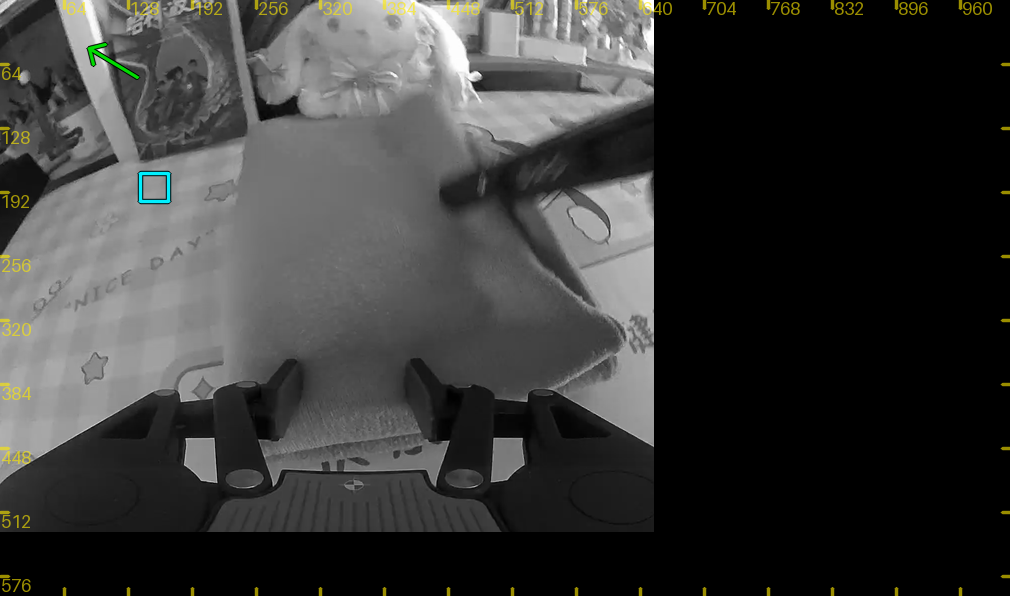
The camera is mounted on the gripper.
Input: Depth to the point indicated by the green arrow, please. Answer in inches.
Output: 13.3 inches
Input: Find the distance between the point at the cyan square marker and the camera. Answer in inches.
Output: 15.0 inches
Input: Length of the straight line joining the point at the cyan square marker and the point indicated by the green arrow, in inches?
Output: 8.5 inches
